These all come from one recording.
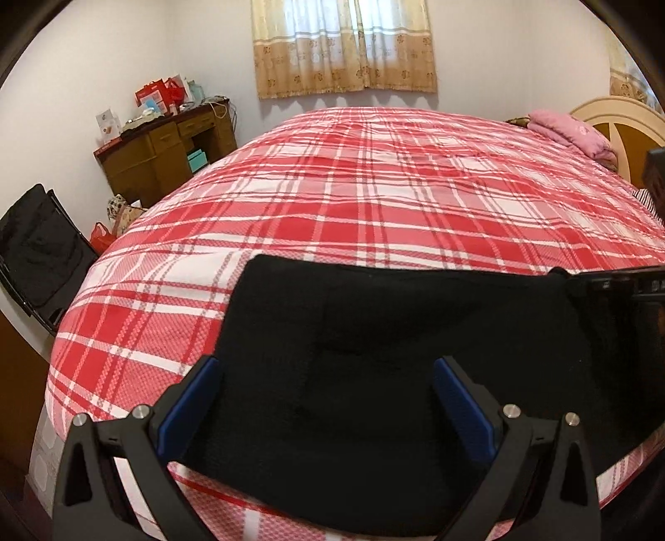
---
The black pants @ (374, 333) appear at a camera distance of 12.2 centimeters.
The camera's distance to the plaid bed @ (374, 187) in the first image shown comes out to 27.7 centimeters.
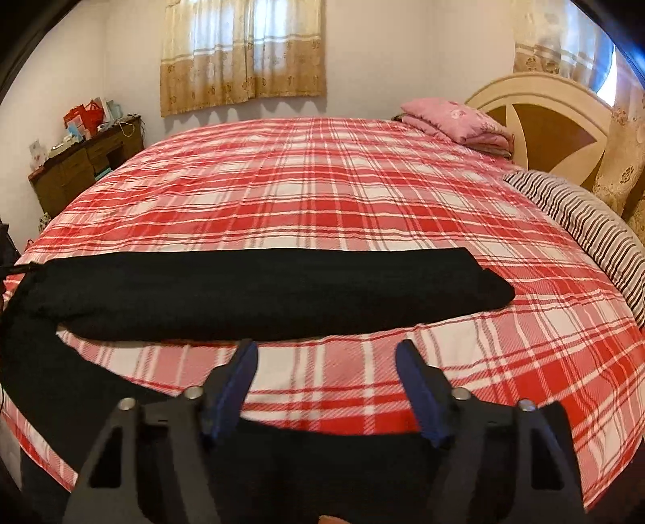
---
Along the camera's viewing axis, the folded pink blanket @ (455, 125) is 78.8 centimeters out.
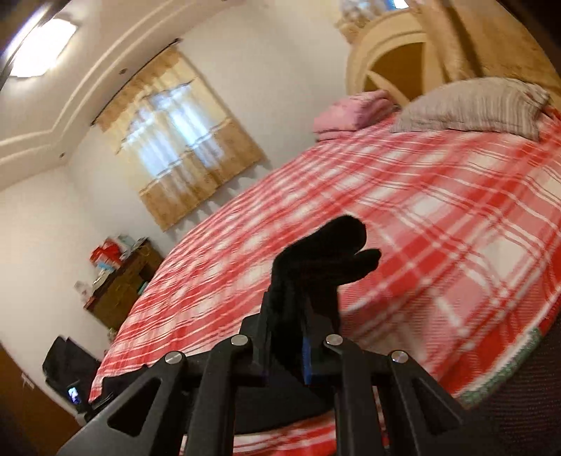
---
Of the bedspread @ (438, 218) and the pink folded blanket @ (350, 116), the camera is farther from the pink folded blanket.
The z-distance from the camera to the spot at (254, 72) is 176.5 centimeters.
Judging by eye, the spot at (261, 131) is 203.2 centimeters from the camera.
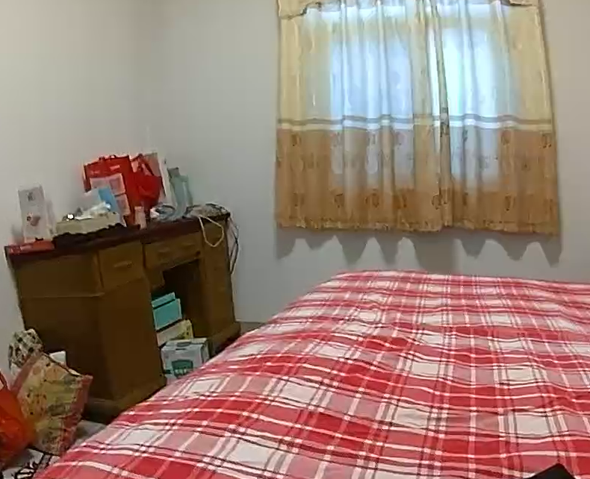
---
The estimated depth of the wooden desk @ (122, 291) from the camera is 170.6 centimeters.
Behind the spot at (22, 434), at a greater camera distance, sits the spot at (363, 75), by 89.1 centimeters.
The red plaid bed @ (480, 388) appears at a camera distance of 59.3 centimeters.
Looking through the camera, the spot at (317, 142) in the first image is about 41.8 centimeters away.
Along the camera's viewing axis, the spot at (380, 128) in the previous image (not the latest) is 87.1 centimeters out.
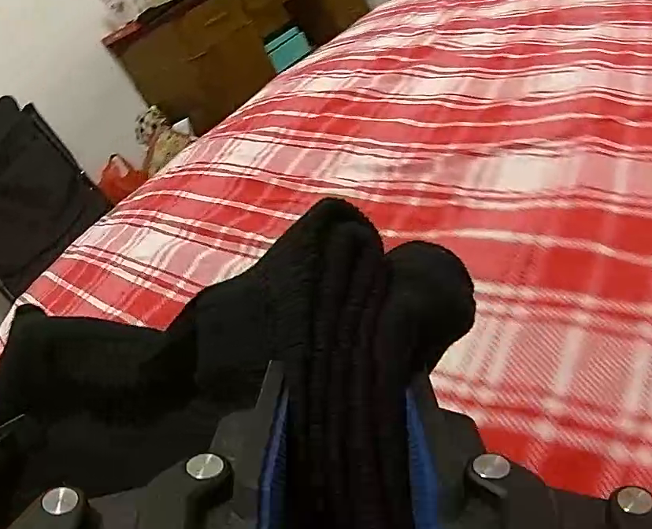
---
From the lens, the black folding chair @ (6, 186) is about 158.5 centimeters away.
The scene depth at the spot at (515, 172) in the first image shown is 33.1 centimeters.
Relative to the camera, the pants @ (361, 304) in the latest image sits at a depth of 12.6 centimeters.
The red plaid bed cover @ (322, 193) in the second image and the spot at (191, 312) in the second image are 29.0 centimeters apart.
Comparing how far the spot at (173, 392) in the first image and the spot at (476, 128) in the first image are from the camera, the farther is the spot at (476, 128) in the first image.
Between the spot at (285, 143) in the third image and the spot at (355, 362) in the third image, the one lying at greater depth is the spot at (285, 143) in the third image.
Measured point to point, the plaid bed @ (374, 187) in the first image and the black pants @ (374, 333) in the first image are 20.8 centimeters apart.
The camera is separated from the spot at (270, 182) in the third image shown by 128.9 centimeters.
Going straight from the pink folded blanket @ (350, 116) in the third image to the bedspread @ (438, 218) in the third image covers 103.2 centimeters.
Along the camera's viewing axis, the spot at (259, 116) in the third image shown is 196.8 centimeters out.
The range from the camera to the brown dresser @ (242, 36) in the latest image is 188.1 centimeters.
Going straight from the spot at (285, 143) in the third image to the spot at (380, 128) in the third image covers 139.5 centimeters.
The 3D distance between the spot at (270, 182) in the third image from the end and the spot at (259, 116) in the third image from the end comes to 116.5 centimeters.
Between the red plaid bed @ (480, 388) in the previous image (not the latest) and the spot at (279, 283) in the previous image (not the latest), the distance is 197.3 centimeters.
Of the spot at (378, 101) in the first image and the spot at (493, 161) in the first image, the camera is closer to the spot at (493, 161) in the first image.
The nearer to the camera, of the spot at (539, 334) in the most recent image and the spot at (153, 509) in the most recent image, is the spot at (153, 509) in the most recent image.
